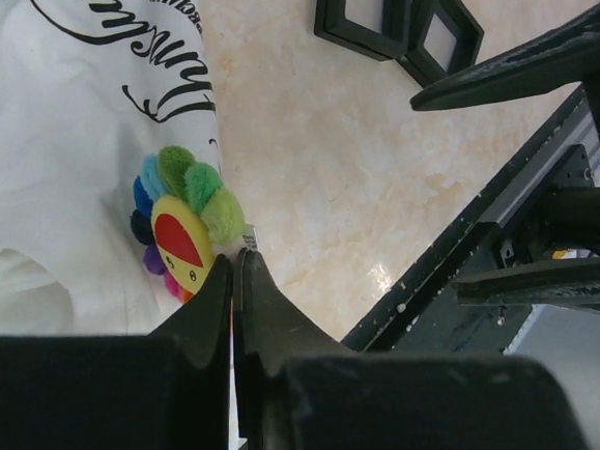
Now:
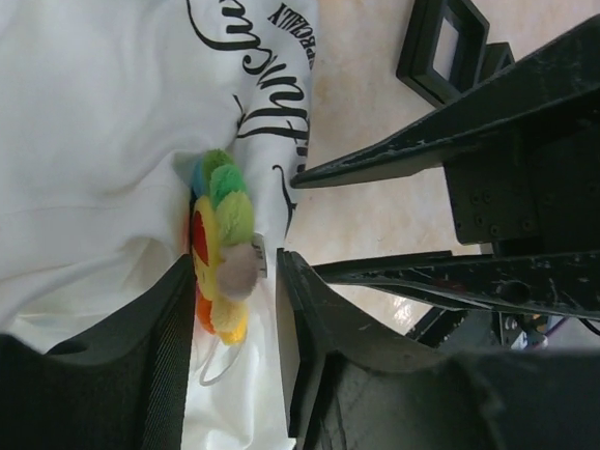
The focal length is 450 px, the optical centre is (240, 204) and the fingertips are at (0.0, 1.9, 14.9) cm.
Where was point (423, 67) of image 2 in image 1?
[335, 20]
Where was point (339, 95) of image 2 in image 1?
[248, 65]
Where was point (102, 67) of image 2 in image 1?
out of view
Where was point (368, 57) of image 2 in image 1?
[276, 21]
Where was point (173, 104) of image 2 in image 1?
[56, 106]
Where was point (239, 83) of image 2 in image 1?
[133, 69]
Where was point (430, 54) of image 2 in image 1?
[340, 5]
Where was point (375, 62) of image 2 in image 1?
[286, 25]
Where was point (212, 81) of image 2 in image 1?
[104, 74]
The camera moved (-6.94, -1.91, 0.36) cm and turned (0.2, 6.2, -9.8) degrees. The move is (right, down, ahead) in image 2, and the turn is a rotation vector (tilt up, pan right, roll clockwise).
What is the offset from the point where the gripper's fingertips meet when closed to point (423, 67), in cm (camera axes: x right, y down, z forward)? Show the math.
In image 1: (335, 20)
Lens distortion: small
With the camera's turn undone = (335, 20) rotated by (-0.2, -6.2, 9.8) degrees = (314, 40)
Parallax in x = 314 - 423 = -109 px
Pixels from centre = 314 - 240 = 74 px
Depth = (focal length × move right - pixels from centre × move ahead) / parallax = (450 × (-6.94) - 74 × 0.36) / (-109) = (-3123 - 26.64) / (-109) = -3149.64 / (-109) = 28.9 cm
Right of the camera = (x - centre x) × depth / focal length = (423 - 240) × 28.9 / 450 = 11.8 cm
Down from the camera = (y - centre y) × depth / focal length = (67 - 204) × 28.9 / 450 = -8.8 cm
Offset = (right, down, depth) - fingertips = (11.8, -8.8, 28.9) - (0.0, 1.9, 14.9) = (11.8, -10.7, 14.0) cm
Is that point where the fingertips would close? no
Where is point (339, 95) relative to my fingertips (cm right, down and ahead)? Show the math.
In image 1: (248, 65)
Lens distortion: small
With the camera's turn undone = (248, 65) rotated by (-0.2, -6.2, 9.8) degrees = (223, 66)
Parallax in x = 223 - 339 = -116 px
Pixels from centre = 223 - 240 = -17 px
Depth = (focal length × move right - pixels from centre × move ahead) / parallax = (450 × (-6.94) - (-17) × 0.36) / (-116) = (-3123 - (-6.12)) / (-116) = -3116.88 / (-116) = 26.9 cm
Right of the camera = (x - centre x) × depth / focal length = (339 - 240) × 26.9 / 450 = 5.9 cm
Down from the camera = (y - centre y) × depth / focal length = (95 - 204) × 26.9 / 450 = -6.5 cm
Offset = (right, down, depth) - fingertips = (5.9, -6.5, 26.9) - (0.0, 1.9, 14.9) = (5.9, -8.4, 12.0) cm
Is that point where the fingertips would close? no
